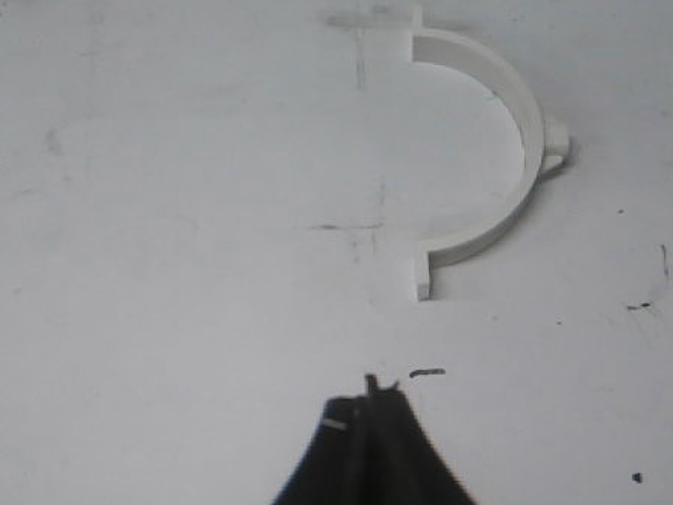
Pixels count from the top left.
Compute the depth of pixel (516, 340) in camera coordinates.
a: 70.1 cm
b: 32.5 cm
b
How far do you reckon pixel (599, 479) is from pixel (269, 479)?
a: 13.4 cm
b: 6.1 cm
a
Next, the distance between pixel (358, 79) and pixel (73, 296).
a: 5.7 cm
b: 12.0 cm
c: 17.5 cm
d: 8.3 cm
c
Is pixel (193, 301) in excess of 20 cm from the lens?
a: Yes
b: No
a
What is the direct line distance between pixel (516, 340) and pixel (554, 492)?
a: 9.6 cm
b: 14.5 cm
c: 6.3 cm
c
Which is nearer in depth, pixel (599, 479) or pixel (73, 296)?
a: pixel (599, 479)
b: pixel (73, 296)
a
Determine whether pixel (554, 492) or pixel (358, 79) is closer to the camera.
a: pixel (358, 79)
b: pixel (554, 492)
b
